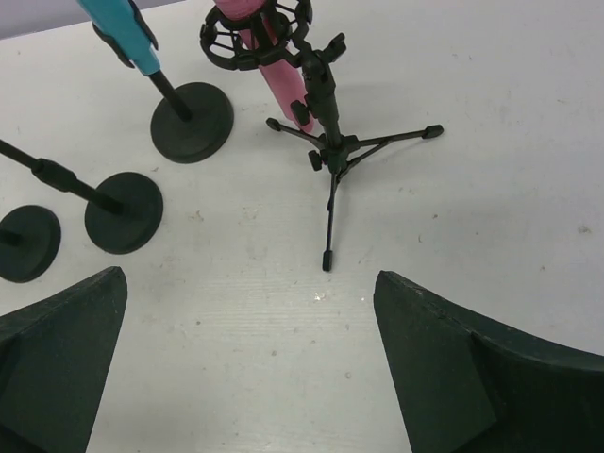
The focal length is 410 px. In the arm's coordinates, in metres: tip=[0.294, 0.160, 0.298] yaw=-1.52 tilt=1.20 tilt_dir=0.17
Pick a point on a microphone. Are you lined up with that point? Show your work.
Microphone: at (281, 75)
Spot straight below the gripper: (339, 328)
Offset right in the picture ≈ -0.027 m
Offset up in the picture ≈ 0.223 m
Picture right, in the arm's axes = (cos(yaw), sin(yaw)) = (cos(-1.52), sin(-1.52)) = (0.051, -0.999)
Picture up, in the arm's axes = (-sin(yaw), cos(yaw)) = (0.999, 0.051)
Move = offset right × picture right + offset up × picture up = -0.027 × (0.051, -0.999) + 0.223 × (0.999, 0.051) = (0.221, 0.038) m
New position = tip + move = (0.294, 0.160) + (0.221, 0.038) = (0.515, 0.198) m
Distance to move = √(0.221² + 0.038²) = 0.224 m
Lined up (within 0.02 m)? 0.224 ≥ 0.02, so no
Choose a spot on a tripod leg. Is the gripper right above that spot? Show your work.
Tripod leg: at (273, 123)
Spot straight below the gripper: (339, 328)
Offset right in the picture ≈ -0.064 m
Offset up in the picture ≈ 0.243 m
Picture right, in the arm's axes = (cos(yaw), sin(yaw)) = (cos(-1.52), sin(-1.52)) = (0.051, -0.999)
Picture up, in the arm's axes = (-sin(yaw), cos(yaw)) = (0.999, 0.051)
Move = offset right × picture right + offset up × picture up = -0.064 × (0.051, -0.999) + 0.243 × (0.999, 0.051) = (0.239, 0.076) m
New position = tip + move = (0.294, 0.160) + (0.239, 0.076) = (0.533, 0.236) m
Distance to move = √(0.239² + 0.076²) = 0.251 m
Lined up (within 0.02 m)? 0.251 ≥ 0.02, so no
